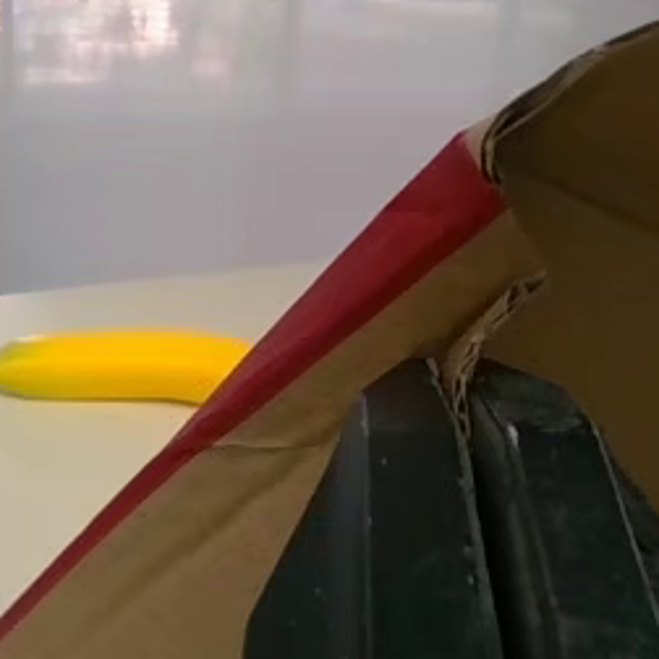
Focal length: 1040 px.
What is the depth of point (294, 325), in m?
0.109
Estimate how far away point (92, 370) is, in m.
0.532
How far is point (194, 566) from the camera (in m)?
0.116
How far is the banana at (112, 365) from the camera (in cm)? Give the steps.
Physical size ~ 3.6 cm
Edge pixels: (112, 398), (114, 330)
Size in pixels = sqrt((114 - 112)**2 + (398 - 330)**2) = 68 px
Distance = focal length * physical size / size in pixels = 1040 * 3.6 / 68 = 55.1 cm
